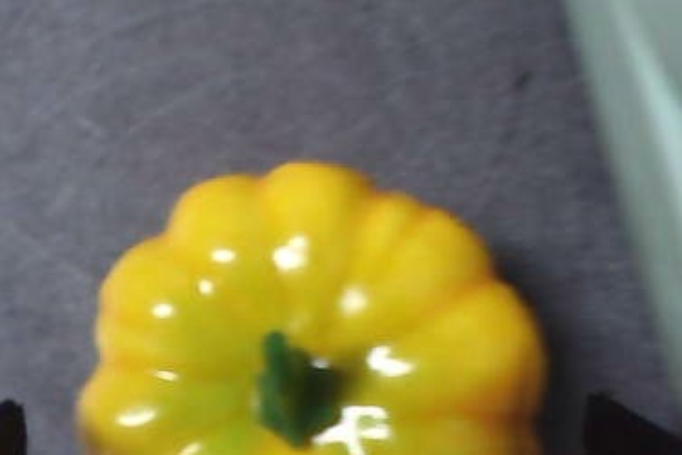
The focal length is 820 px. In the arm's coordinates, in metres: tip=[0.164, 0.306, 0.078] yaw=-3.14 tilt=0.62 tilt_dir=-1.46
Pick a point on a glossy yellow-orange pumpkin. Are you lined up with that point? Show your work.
Glossy yellow-orange pumpkin: pixel (311, 395)
Spot straight below the gripper: (310, 425)
Offset right in the picture ~ 0.000 m
Offset up in the picture ~ 0.004 m
Picture right, in the arm's axes = (cos(yaw), sin(yaw)) = (cos(-3.14), sin(-3.14)) = (-1.000, -0.002)
Picture up, in the arm's axes = (-sin(yaw), cos(yaw)) = (0.002, -1.000)
Move = offset right * picture right + offset up * picture up = 0.000 * (-1.000, -0.002) + 0.004 * (0.002, -1.000) = (0.000, -0.004) m
Target = tip + move = (0.164, 0.306) + (0.000, -0.004) = (0.164, 0.302) m
Distance to move = sqrt(0.000**2 + (-0.004)**2) = 0.004 m
Lined up (within 0.02 m)? 0.004 < 0.02, so yes
